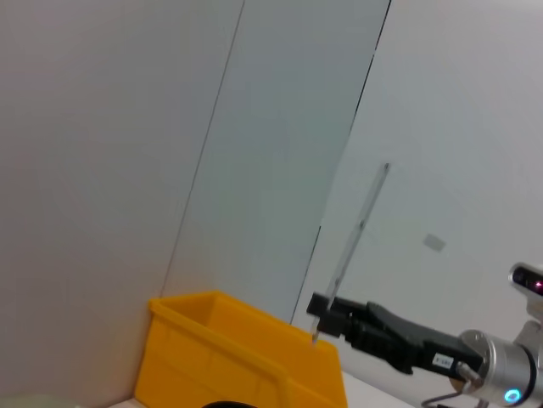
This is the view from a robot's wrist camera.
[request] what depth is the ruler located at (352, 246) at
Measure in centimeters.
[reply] Roughly 91.7 centimeters
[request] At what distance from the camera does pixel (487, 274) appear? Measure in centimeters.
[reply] Roughly 83.3 centimeters
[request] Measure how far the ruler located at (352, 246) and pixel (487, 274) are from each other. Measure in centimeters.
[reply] Roughly 22.0 centimeters
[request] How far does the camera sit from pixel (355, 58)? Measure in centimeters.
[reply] Roughly 87.0 centimeters
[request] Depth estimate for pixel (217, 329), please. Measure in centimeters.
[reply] Roughly 68.3 centimeters
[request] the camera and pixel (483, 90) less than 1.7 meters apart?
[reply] Yes
